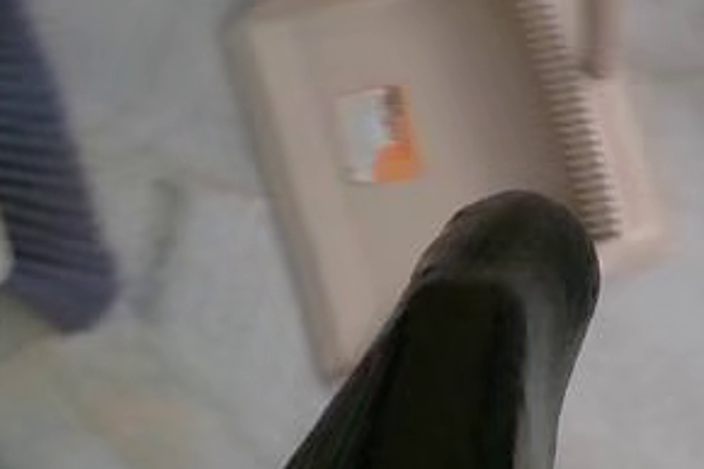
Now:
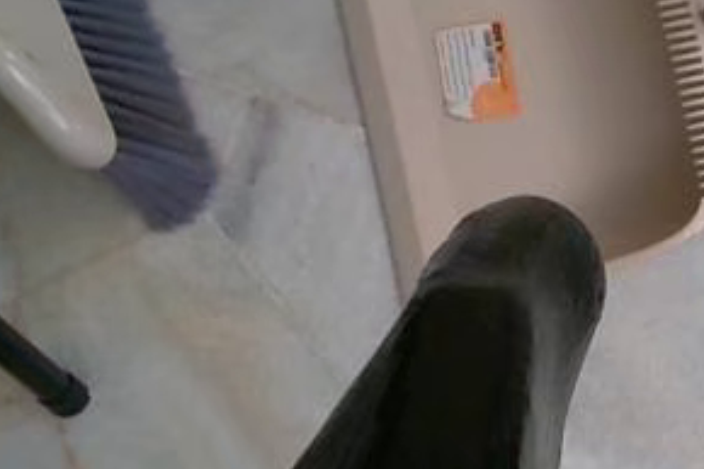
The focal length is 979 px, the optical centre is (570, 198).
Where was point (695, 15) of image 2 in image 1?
[577, 65]
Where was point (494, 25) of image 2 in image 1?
[388, 89]
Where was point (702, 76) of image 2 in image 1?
[589, 124]
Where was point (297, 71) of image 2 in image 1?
[199, 151]
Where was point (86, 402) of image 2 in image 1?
out of view
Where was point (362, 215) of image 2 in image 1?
[273, 287]
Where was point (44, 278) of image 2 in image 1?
out of view
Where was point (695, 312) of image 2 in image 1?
[609, 354]
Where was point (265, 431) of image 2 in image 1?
out of view
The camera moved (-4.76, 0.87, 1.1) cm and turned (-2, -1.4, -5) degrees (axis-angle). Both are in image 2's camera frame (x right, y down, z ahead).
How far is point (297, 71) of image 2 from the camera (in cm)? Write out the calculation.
Match in image 1: (199, 151)
Lens distortion: small
With the camera's turn undone = (199, 151) rotated by (2, 1.4, 5) degrees = (232, 86)
Disparity in x = 232 − 297 = -65 px
Pixels from centre = 232 − 570 = -338 px
Depth = (focal length × move right − pixels from centre × move ahead) ÷ disparity = (979 × (-4.76) − (-338) × 1.1) ÷ (-65) = (-4660.04 − (-371.8)) ÷ (-65) = -4288.24 ÷ (-65) = 66.0 cm
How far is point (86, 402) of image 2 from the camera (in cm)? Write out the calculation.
Match in image 1: out of view, so can't triangulate
Depth ≈ 62.2 cm
